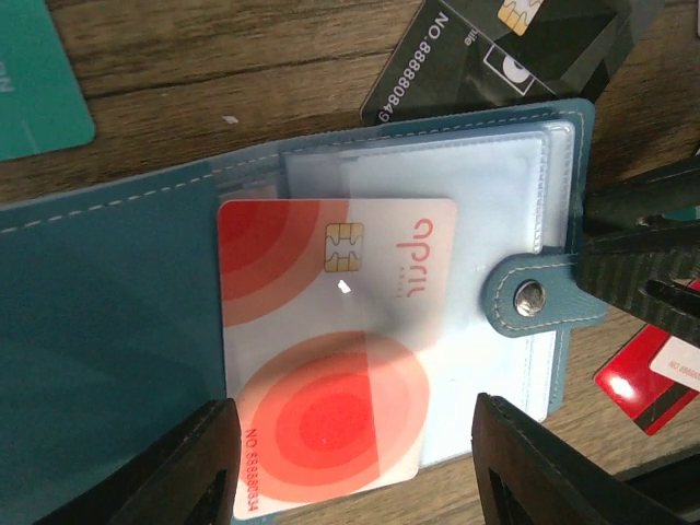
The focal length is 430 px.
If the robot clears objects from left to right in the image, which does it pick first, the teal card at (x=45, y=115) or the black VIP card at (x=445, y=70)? the teal card
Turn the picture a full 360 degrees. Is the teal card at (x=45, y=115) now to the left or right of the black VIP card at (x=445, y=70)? left
